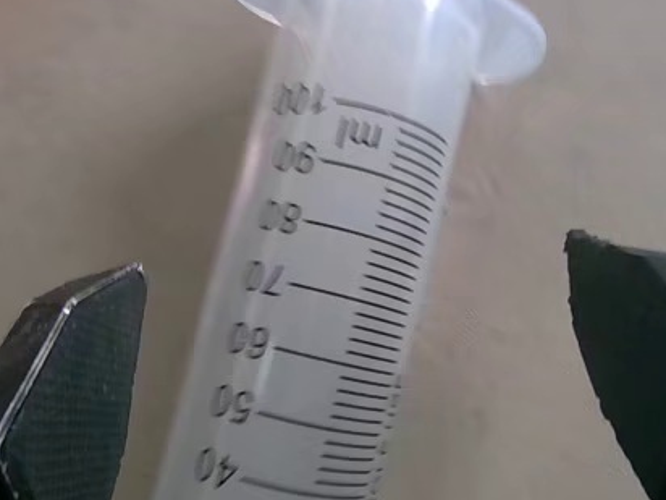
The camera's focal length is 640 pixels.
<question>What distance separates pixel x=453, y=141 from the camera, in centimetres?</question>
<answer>approximately 11.3 cm</answer>
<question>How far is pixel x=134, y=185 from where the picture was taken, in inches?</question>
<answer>approximately 5.2 in</answer>
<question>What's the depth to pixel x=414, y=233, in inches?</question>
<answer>approximately 4.1 in</answer>
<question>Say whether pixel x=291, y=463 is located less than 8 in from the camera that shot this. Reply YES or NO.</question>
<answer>YES</answer>
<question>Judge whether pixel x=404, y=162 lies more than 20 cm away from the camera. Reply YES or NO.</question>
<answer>NO</answer>
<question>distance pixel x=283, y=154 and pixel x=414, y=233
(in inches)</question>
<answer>approximately 1.0 in</answer>
